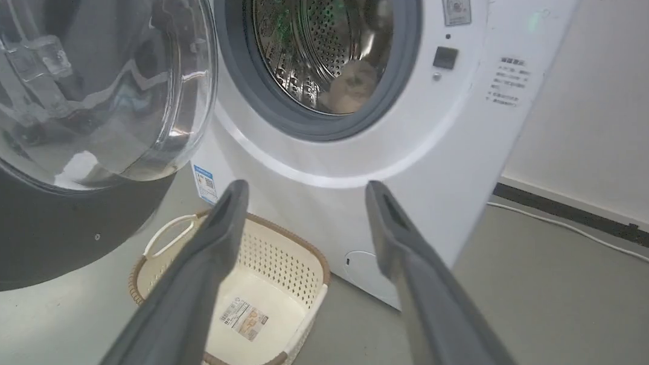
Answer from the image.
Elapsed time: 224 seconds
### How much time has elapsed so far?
224 seconds.

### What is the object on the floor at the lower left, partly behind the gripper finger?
A cream basket with a brown rim.

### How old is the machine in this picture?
Can't tell from the photo.

### Tell me which of the point at x=294, y=125 and the pale wall seen at x=608, y=77 sits nearer to the lens.
point at x=294, y=125

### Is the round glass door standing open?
Yes, it's open.

